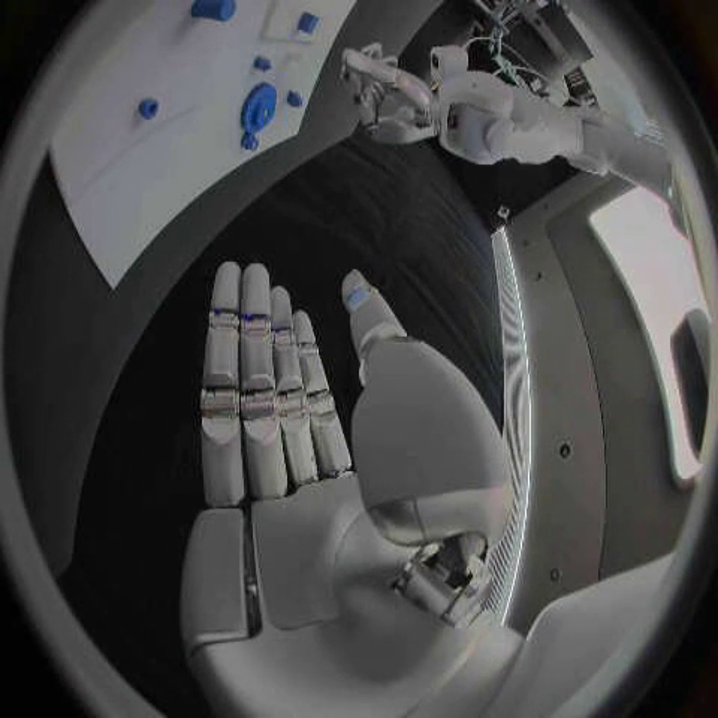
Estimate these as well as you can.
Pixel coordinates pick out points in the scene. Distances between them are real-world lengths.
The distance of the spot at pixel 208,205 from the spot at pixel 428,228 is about 54 in.
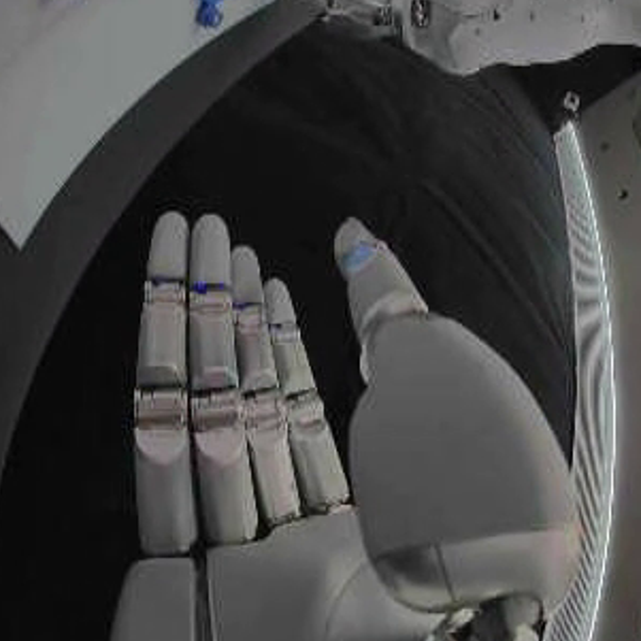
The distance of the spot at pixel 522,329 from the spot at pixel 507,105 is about 61 in.
